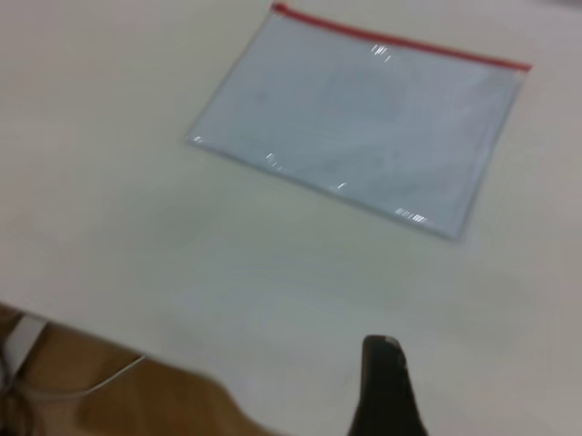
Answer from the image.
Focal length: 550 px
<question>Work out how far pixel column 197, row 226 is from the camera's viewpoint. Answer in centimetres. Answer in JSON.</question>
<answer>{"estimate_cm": 56.2}</answer>
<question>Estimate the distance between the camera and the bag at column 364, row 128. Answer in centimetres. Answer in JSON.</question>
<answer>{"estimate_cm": 61.3}</answer>
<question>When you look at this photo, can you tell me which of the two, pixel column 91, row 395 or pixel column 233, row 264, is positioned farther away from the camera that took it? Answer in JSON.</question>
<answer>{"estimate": "pixel column 91, row 395"}</answer>
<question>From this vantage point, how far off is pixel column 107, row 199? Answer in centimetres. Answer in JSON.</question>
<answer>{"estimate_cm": 58.4}</answer>
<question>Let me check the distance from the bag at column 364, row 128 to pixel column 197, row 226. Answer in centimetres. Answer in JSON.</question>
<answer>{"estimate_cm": 21.3}</answer>
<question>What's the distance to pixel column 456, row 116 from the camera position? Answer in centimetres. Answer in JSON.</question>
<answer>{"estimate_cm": 61.5}</answer>
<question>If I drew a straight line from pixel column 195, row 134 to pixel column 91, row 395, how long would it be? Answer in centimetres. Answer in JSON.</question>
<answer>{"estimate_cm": 87.1}</answer>
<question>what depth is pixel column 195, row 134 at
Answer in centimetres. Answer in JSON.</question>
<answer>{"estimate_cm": 61.9}</answer>
